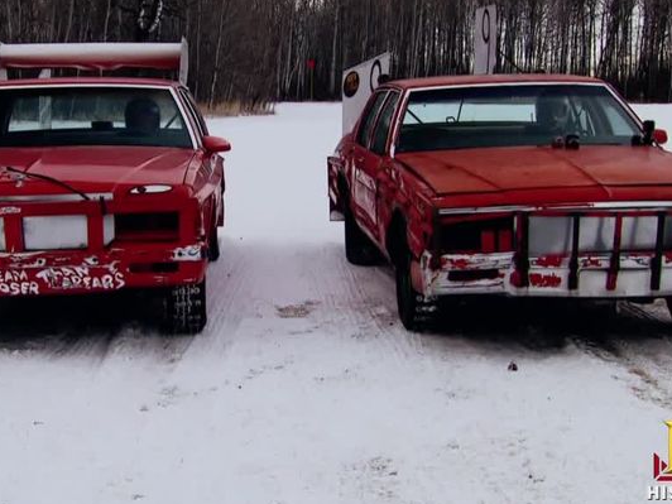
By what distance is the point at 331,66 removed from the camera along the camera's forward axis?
75.7 metres

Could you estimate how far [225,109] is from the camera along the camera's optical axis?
35.5 metres

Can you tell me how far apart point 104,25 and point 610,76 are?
50.7 metres

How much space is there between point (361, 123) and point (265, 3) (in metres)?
44.3

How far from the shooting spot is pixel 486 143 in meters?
6.06

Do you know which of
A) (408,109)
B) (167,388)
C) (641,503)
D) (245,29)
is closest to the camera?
(641,503)

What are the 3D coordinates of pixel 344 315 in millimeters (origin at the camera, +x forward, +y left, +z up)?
(5863, -50, -404)

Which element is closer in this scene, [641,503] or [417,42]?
[641,503]

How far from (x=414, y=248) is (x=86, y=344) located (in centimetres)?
193

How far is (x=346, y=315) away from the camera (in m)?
5.86

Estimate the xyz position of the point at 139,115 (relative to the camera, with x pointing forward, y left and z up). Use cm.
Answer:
(629, 138, 96)

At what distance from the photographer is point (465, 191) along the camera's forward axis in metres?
4.79

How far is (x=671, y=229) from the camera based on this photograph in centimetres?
482

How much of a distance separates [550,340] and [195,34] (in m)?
37.4

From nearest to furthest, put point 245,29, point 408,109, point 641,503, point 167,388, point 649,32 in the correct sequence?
1. point 641,503
2. point 167,388
3. point 408,109
4. point 245,29
5. point 649,32

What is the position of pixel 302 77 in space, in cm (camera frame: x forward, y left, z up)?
(7229, 268, 1393)

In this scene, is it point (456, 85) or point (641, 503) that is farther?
point (456, 85)

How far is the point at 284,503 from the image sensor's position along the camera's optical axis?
3.14 metres

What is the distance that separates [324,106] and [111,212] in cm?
5054

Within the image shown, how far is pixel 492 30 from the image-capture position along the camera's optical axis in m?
10.6

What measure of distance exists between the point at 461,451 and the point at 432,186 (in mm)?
1755

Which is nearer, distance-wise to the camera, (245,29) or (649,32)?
(245,29)

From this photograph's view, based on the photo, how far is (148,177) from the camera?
16.2 feet
